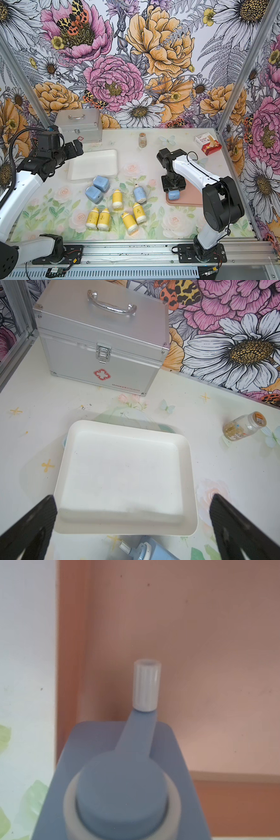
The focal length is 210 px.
Checking: how far is the mat at (x=5, y=666) from my camera right now? Use a full sentence.
Along the camera's viewing axis, the mat at (x=5, y=666) is 12.2 centimetres out.

How far does the camera sit from pixel (x=213, y=734)? Use a full sentence.
From the lens, pixel (x=213, y=734) is about 16.8 centimetres away.

How far does the camera sit from pixel (x=242, y=693)? Use a full sentence.
From the viewpoint of this photo, pixel (x=242, y=693) is 15.6 centimetres away.

Quick one: depth of pixel (x=143, y=648)? Use a full sentence.
The estimated depth of pixel (x=143, y=648) from the camera is 13.0 centimetres.

Estimate how far from the lens pixel (x=213, y=763) is. Use a full sentence.
The camera is separated from pixel (x=213, y=763) by 18.2 centimetres.

Depth reading at pixel (x=7, y=752)? Use a full sentence.
Pixel (x=7, y=752) has a depth from the camera of 14.7 centimetres.

Give me the direct distance from pixel (x=244, y=795) to the mat at (x=5, y=666). Use a full sentence.
Pixel (x=244, y=795) and the mat at (x=5, y=666) are 21.0 centimetres apart.

